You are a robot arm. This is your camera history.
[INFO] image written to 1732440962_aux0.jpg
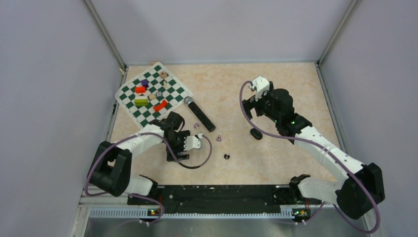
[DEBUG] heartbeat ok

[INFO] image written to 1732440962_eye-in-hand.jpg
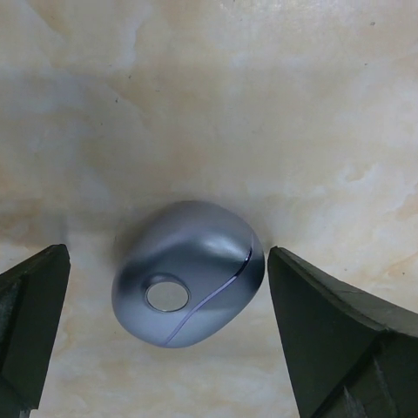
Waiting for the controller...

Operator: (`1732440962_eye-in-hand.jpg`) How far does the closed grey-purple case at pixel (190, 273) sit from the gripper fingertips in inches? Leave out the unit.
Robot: 0.8
